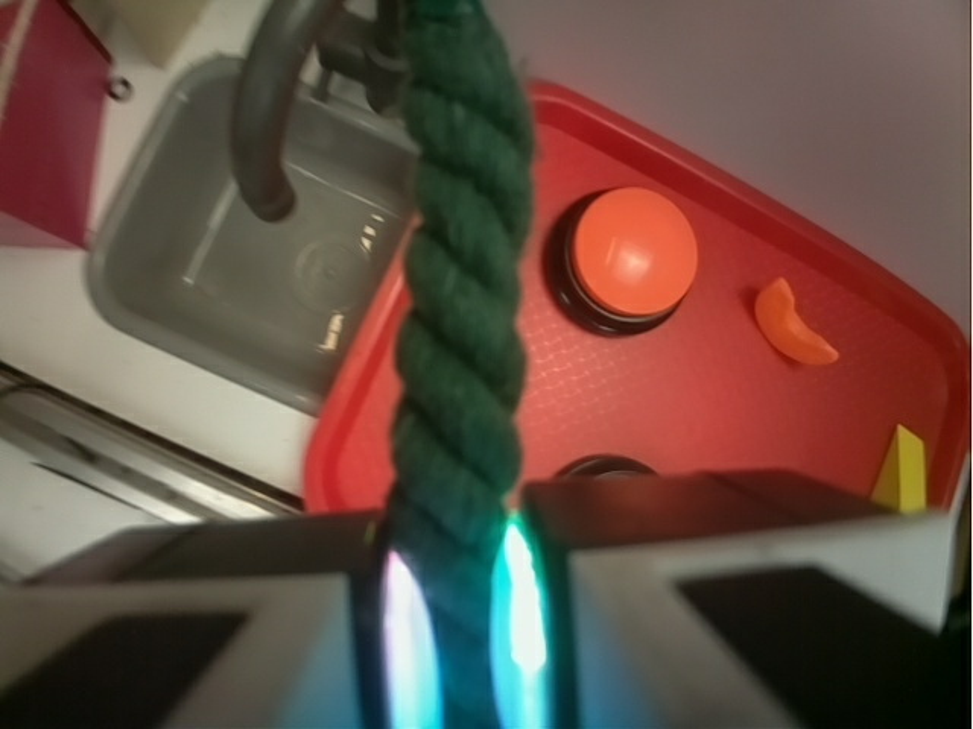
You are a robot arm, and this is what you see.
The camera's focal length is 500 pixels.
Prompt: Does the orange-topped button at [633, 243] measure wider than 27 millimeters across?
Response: yes

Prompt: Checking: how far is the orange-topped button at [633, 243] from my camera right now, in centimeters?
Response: About 25 centimeters from the camera.

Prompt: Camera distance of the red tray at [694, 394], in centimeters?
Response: It's roughly 29 centimeters from the lens.

